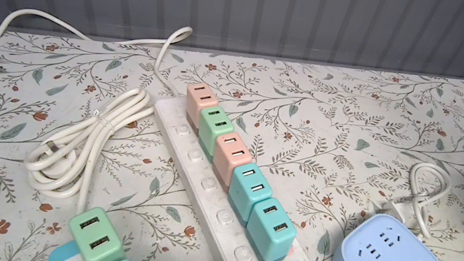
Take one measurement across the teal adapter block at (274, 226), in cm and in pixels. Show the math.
Actual size ≈ 4.0 cm
Opposite edges: (251, 241), (288, 218)
Size in pixels = √((288 - 251)² + (241 - 218)²) = 44 px
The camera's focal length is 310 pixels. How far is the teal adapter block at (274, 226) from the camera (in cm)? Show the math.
Depth = focal length × actual size / size in pixels = 310 × 4.0 / 44 = 28.2 cm
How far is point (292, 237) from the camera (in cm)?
26.5
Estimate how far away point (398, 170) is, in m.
0.46
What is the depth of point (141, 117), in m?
0.40
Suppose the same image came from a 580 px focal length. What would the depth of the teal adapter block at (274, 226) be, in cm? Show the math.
Depth = focal length × actual size / size in pixels = 580 × 4.0 / 44 = 52.7 cm
